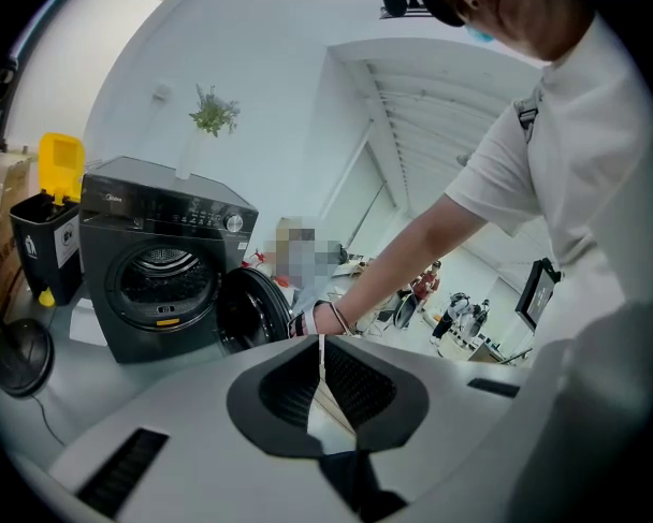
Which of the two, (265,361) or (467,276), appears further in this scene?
(467,276)

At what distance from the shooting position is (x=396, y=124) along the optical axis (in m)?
1.806

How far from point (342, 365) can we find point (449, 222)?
34.2 cm

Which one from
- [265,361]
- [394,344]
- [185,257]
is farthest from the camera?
[394,344]

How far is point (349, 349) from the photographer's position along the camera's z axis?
0.282ft

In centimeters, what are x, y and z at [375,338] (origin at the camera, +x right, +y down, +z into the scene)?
(78.5, 124.0, 241.0)

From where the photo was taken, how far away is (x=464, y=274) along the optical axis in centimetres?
404.3

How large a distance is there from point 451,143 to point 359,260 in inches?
137.66

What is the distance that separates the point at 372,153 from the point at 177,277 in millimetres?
2962

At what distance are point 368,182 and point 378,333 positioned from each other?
8.906ft

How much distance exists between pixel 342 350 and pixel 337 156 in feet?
6.834

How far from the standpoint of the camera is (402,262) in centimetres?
32.1

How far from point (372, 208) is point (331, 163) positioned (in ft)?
6.833

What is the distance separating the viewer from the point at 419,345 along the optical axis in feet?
9.328

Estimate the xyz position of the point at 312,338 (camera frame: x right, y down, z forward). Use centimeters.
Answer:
(-0.9, 5.0, 9.9)

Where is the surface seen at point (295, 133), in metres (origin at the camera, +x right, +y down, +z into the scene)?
(-0.259, -1.107, 1.170)

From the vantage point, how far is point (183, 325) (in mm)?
566

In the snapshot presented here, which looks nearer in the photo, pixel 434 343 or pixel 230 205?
pixel 230 205

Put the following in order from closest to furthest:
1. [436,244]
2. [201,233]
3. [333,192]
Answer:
[436,244], [201,233], [333,192]

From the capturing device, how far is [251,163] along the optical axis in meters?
1.065

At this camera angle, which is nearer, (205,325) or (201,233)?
(201,233)

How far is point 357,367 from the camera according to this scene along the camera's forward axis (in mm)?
76

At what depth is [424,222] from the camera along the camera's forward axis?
30.8 cm
